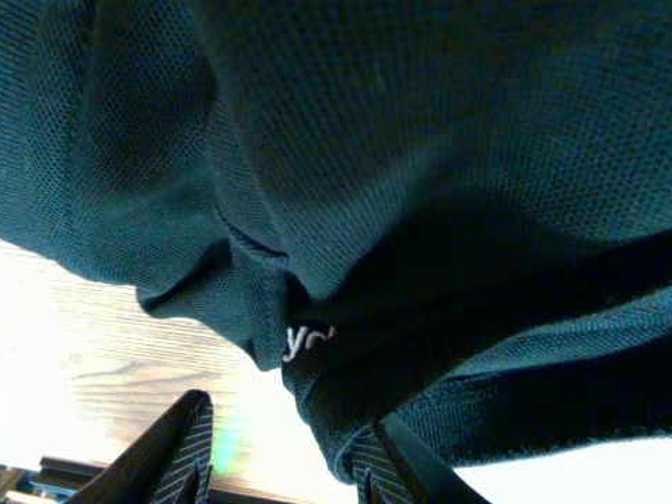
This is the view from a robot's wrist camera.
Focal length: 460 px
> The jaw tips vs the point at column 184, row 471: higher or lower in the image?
higher
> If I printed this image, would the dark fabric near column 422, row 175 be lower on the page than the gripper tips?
no
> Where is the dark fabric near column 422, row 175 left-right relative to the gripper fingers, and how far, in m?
right 0.022
